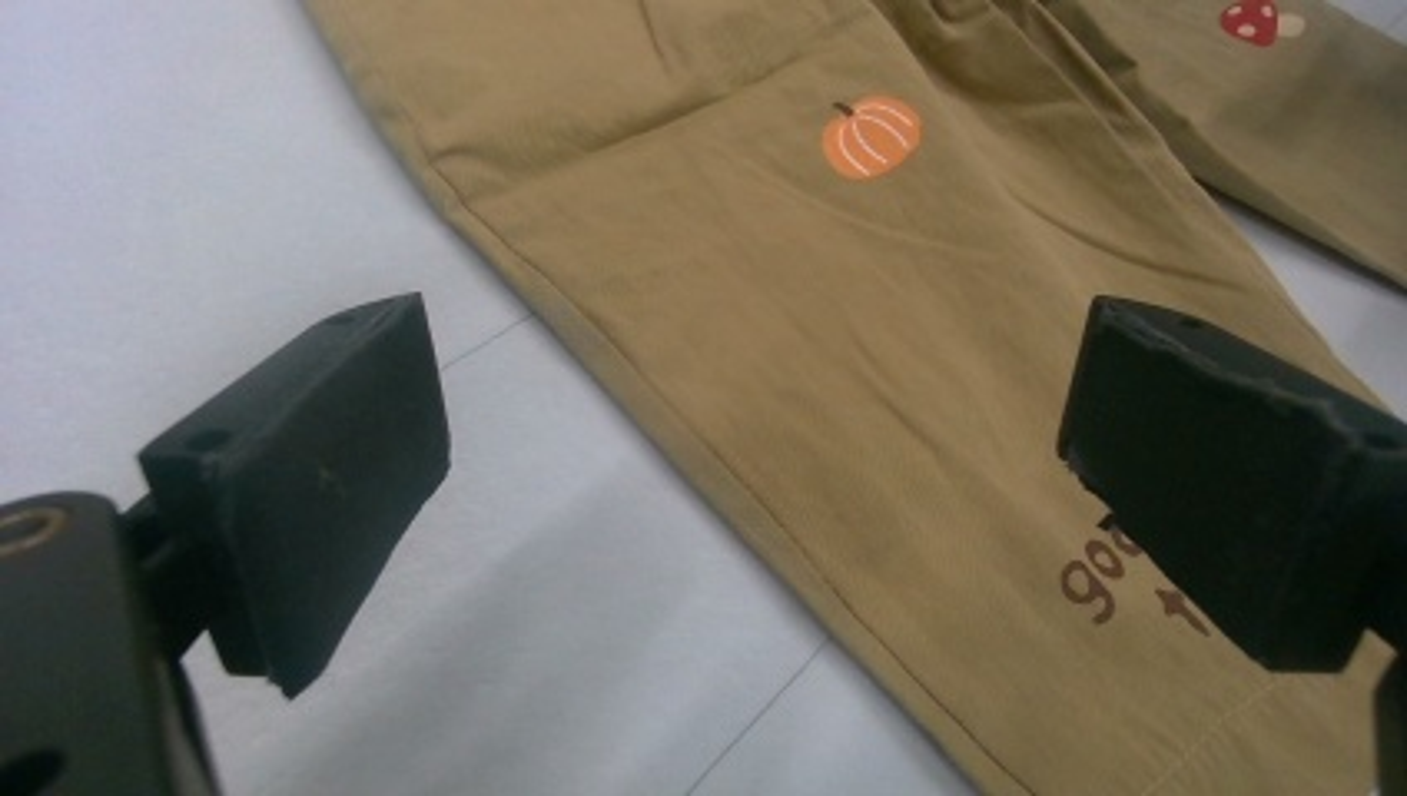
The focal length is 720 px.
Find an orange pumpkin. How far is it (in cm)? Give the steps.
Position in the image: (871, 137)
Edges: (824, 137), (920, 137)
Apparent span = 920 - 824 = 96 px
True span ≈ 2.6 cm
Depth = focal length × true span / apparent span = 720 × 2.6 / 96 = 19.5 cm
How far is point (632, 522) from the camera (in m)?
0.142
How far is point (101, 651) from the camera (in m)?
0.046
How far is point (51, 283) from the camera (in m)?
0.146
